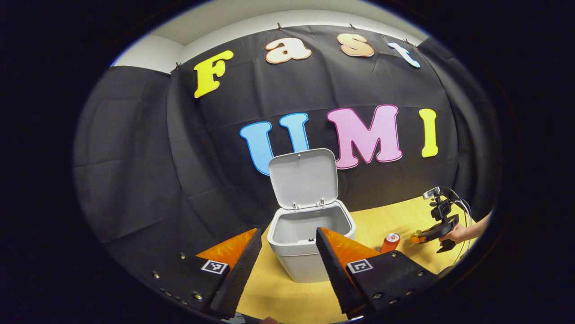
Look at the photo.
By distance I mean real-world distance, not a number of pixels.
Pixel [197, 225] and pixel [235, 79] are 93.9 centimeters apart.
Pixel [213, 195] appears at a camera distance of 74.8 centimeters.
In this image, the depth of pixel [298, 255] is roughly 27.2 centimeters.
The actual distance between pixel [298, 255] and pixel [210, 119] is close to 78.4 centimeters.
The distance between the lens and pixel [222, 167] is 75.1 centimeters.
